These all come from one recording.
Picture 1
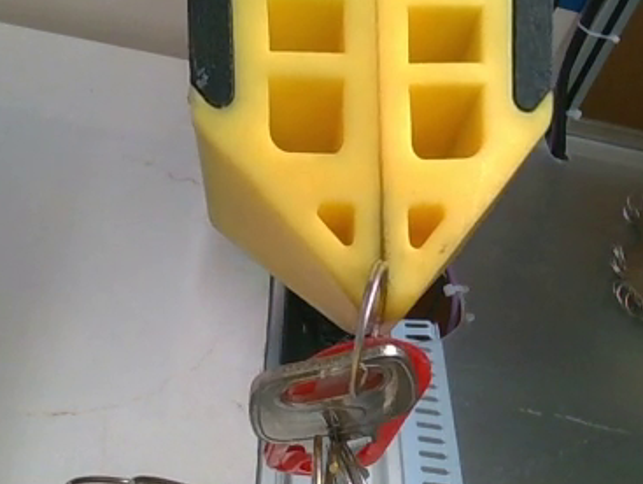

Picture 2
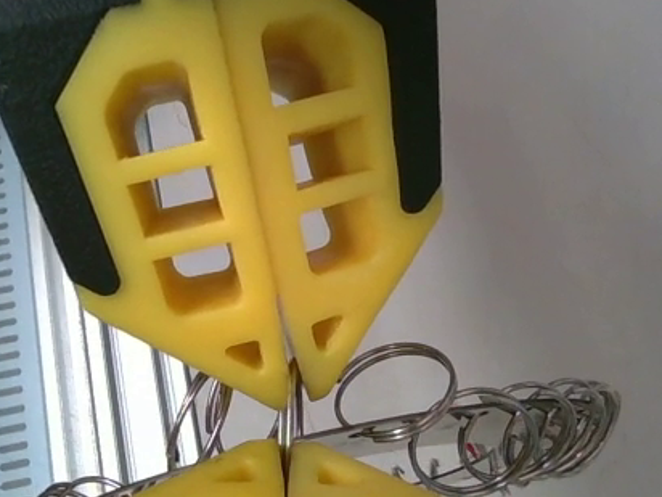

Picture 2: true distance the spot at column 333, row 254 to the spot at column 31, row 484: 0.349m
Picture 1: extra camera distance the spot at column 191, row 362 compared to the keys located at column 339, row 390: 0.348m
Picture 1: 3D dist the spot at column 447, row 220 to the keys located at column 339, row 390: 0.028m
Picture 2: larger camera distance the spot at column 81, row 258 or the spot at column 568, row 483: the spot at column 568, row 483
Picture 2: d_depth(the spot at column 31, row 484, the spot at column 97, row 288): 0.281m
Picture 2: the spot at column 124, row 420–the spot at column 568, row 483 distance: 0.269m
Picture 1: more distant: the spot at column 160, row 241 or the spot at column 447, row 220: the spot at column 160, row 241
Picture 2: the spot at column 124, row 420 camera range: 0.375m
